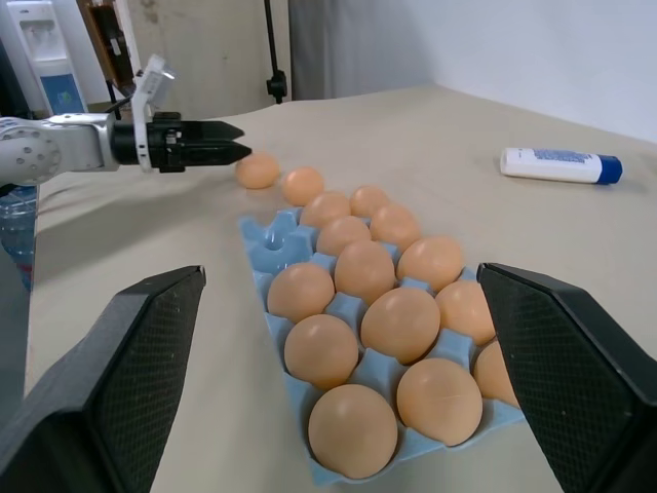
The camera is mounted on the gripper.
**From the camera, how far is the spot at <415, 325>? Tell me briefly.**
The camera is 220 millimetres from the spot at <415, 325>.

**Of the spot at <272, 15> and the spot at <195, 302>, which lies nearer to the camera? Tell me briefly.**
The spot at <195, 302>.

**the camera and the spot at <360, 478> less than 130 millimetres apart? Reply YES or NO.**
NO

**What's the camera's distance to the spot at <168, 21>? Tell me briefly.**
Depth: 1007 millimetres.

